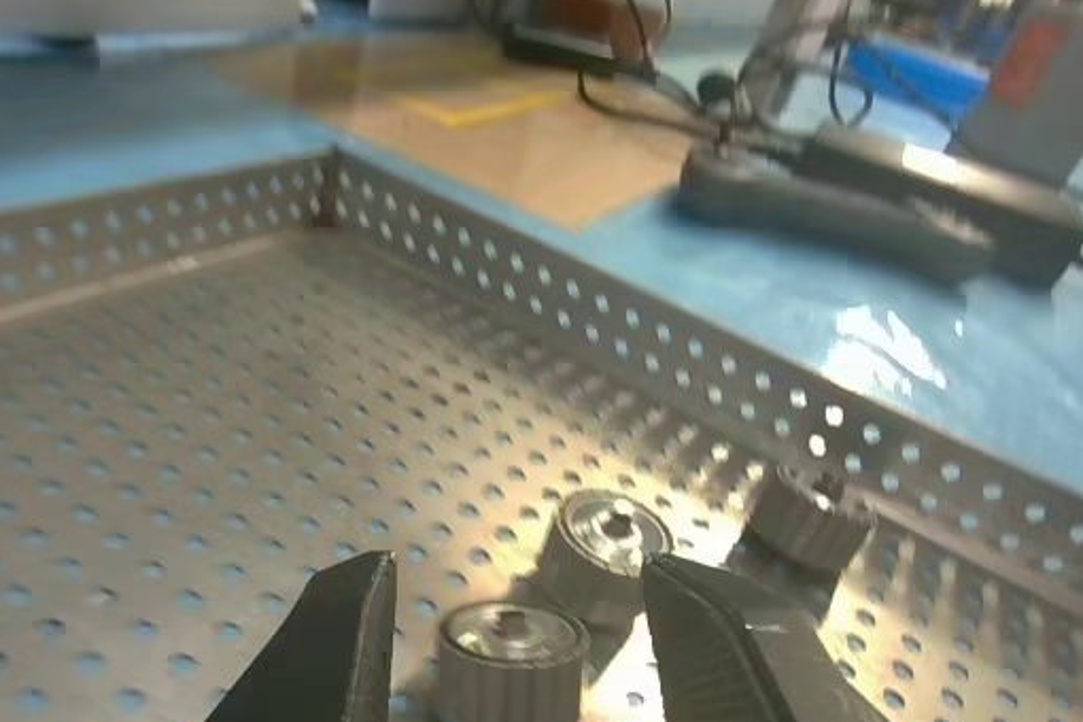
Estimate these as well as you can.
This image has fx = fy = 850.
Input: To pick up the ribbed metal roller at (810,519), how wide is it across?
[1] 0.037m
[2] 0.021m
Output: 1
Input: distance from camera to the ribbed metal roller at (810,519)?
[1] 0.538m
[2] 0.277m
Output: 2
